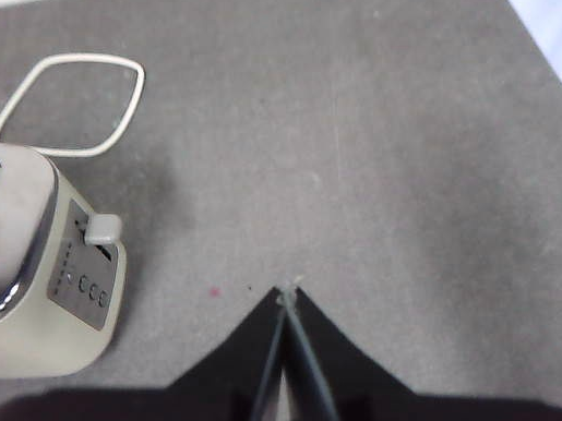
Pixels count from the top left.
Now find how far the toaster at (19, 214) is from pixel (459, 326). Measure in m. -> 0.398
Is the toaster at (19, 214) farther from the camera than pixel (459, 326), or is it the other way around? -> pixel (459, 326)
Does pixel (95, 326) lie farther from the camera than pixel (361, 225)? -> No
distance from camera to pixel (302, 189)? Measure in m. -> 0.564
